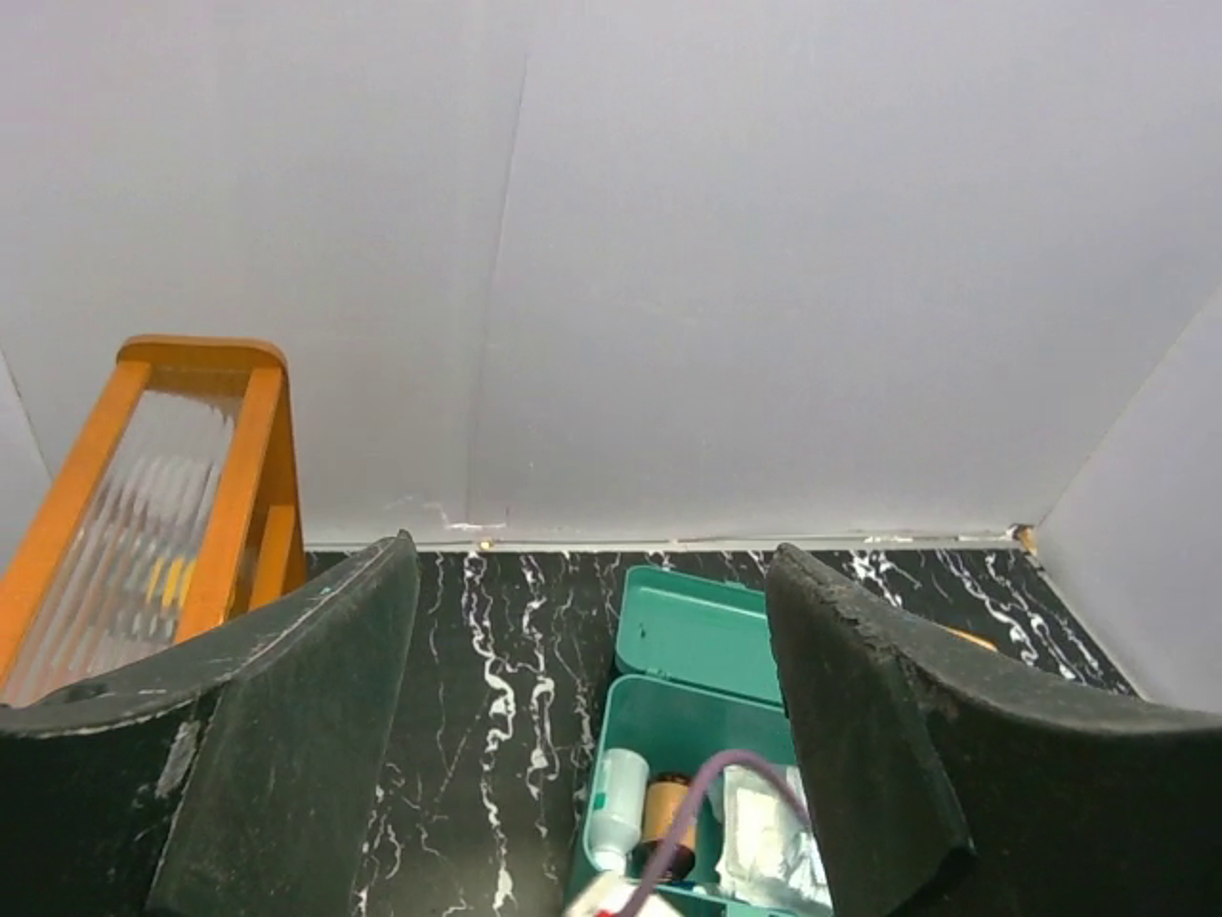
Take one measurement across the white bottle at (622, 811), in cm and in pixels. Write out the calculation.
True size ≈ 4.2 cm
Opposite edges: (589, 807), (642, 814)
Size in pixels = √((642 - 589)² + (814 - 807)²) = 53 px
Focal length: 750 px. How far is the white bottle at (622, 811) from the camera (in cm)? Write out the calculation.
Distance = focal length × true size / size in pixels = 750 × 4.2 / 53 = 59.4 cm
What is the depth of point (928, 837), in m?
0.076
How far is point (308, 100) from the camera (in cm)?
56.7
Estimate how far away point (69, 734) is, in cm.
5.2
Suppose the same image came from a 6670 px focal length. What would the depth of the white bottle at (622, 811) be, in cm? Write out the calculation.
Distance = focal length × true size / size in pixels = 6670 × 4.2 / 53 = 528.6 cm
